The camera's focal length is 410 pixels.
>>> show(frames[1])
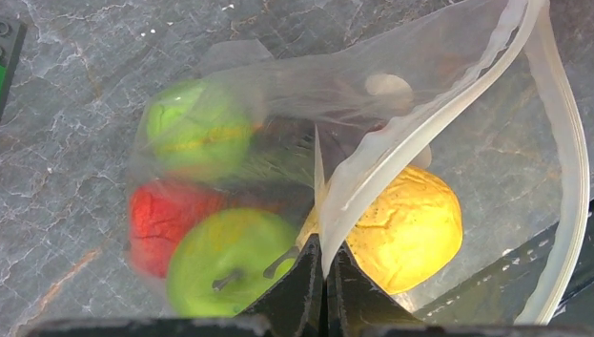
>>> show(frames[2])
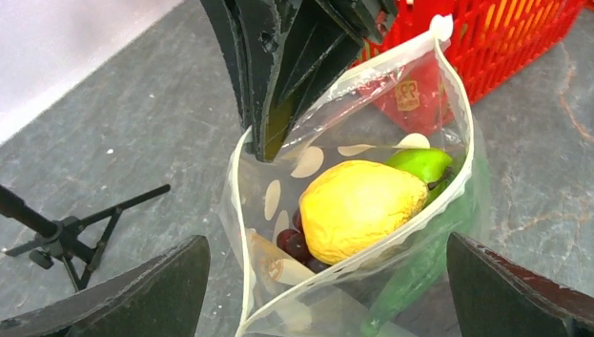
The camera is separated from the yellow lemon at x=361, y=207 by 0.250 metres.
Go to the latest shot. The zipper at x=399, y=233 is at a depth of 0.188 metres.
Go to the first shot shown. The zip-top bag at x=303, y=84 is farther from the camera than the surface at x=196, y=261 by 0.108 metres.
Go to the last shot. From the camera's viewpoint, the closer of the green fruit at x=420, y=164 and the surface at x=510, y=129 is the green fruit at x=420, y=164.
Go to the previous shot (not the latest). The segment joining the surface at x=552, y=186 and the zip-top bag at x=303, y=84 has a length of 0.250 metres.
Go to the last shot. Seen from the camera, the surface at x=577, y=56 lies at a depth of 0.494 metres.
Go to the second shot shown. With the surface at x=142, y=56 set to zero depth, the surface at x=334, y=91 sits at -0.397 metres.
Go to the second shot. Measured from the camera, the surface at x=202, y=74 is 0.597 metres away.
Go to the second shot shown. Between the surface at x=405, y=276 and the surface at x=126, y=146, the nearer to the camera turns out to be the surface at x=405, y=276.
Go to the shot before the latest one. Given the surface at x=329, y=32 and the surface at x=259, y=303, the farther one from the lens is the surface at x=329, y=32.
